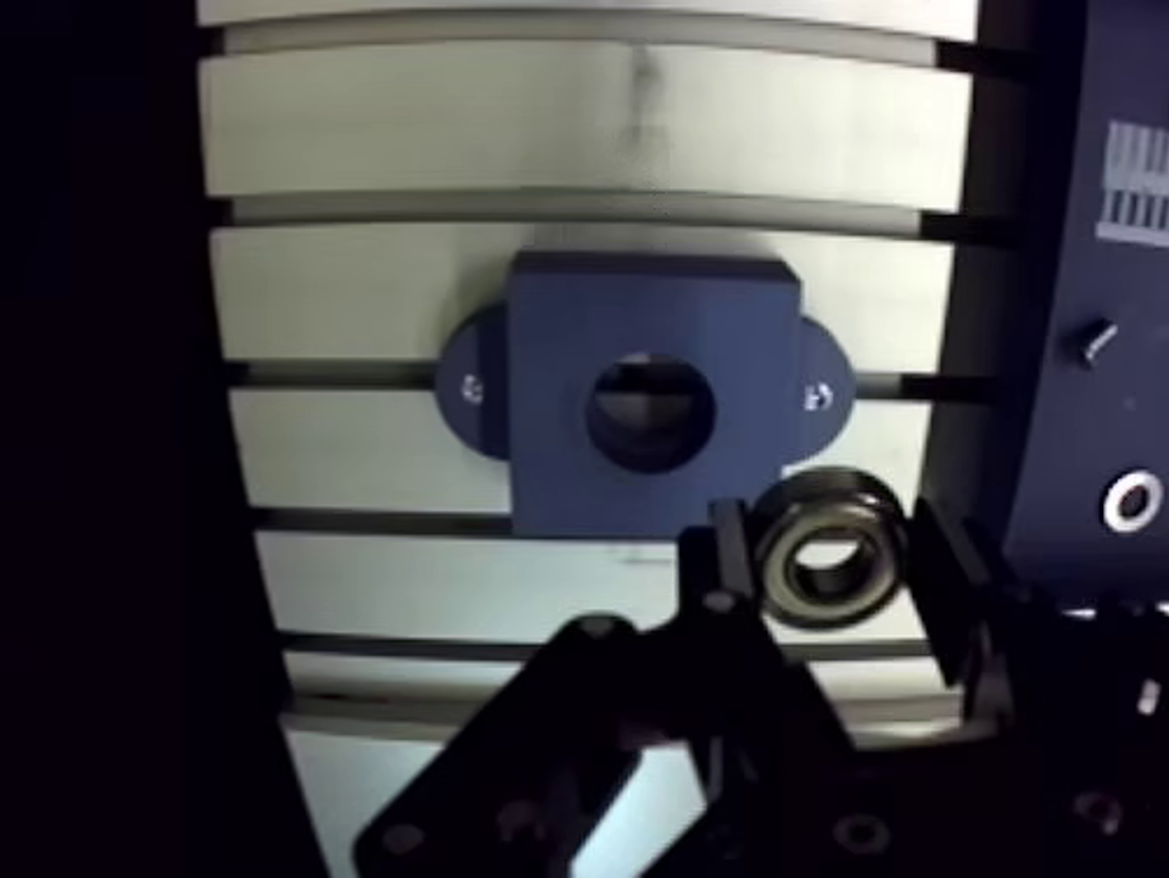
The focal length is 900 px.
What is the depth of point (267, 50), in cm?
21.5
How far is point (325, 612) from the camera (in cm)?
28.6
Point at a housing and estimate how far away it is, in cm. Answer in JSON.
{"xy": [556, 351], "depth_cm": 22.7}
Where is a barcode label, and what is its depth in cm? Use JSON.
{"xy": [1160, 185], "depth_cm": 23.4}
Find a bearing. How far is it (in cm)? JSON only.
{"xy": [829, 519], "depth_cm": 17.1}
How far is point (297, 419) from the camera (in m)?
0.256
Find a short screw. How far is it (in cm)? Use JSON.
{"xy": [1088, 342], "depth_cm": 24.9}
